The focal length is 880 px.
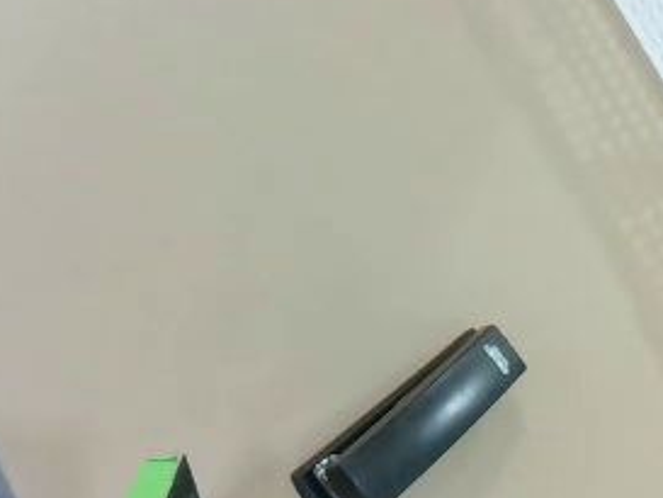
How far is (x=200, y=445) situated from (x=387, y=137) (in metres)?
0.188

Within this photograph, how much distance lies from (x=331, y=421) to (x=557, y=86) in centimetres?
23.6

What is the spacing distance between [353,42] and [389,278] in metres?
0.133

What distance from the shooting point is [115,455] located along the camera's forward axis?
1.301 ft

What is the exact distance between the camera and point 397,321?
443mm

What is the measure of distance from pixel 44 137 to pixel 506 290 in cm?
25.2

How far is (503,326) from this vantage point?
45.4 centimetres

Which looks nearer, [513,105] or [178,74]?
[178,74]

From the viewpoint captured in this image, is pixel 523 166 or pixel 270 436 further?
pixel 523 166

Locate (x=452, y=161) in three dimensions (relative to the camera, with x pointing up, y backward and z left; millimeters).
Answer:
(47, -472, -66)

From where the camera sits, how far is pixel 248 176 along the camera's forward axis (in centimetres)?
44.5

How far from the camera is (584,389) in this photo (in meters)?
0.455

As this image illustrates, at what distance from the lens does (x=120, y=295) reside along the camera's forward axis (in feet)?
1.366

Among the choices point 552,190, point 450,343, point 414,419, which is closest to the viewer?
point 414,419

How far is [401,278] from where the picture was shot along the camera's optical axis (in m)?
0.449

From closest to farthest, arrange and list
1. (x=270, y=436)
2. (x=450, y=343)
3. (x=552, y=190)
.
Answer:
(x=270, y=436), (x=450, y=343), (x=552, y=190)

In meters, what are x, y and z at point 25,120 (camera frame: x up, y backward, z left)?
(0.064, -0.426, 0.156)

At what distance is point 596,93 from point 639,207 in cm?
7.4

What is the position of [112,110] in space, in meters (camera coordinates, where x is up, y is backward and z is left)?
(0.070, -0.438, 0.112)

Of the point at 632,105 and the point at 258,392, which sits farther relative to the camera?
the point at 632,105

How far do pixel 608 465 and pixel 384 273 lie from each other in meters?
0.159

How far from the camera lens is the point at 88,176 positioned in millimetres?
427

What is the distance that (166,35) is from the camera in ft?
1.492
